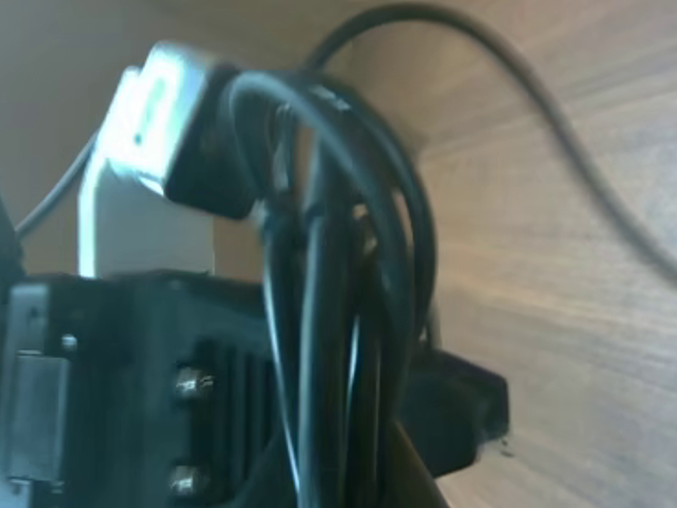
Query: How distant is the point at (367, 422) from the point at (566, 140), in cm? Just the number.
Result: 35.0
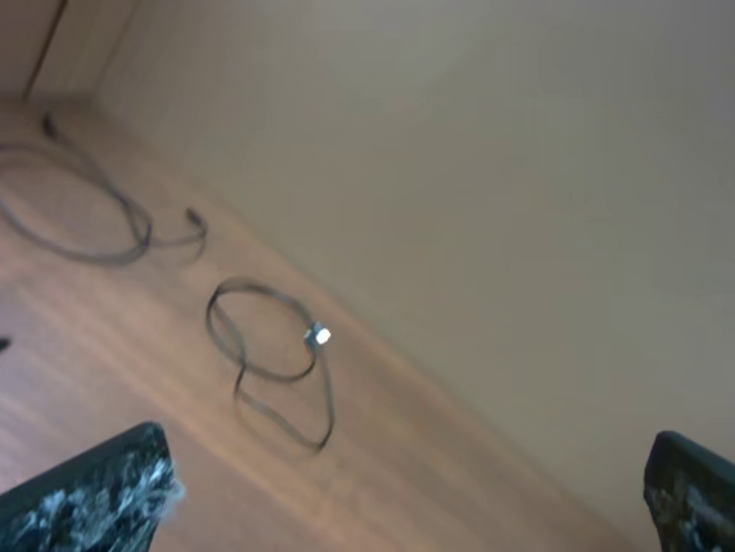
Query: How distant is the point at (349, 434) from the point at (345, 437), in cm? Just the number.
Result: 1.0
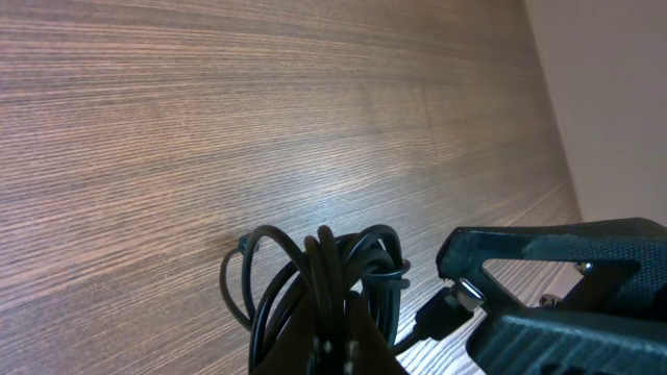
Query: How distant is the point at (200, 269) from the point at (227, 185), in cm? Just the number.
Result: 6.2
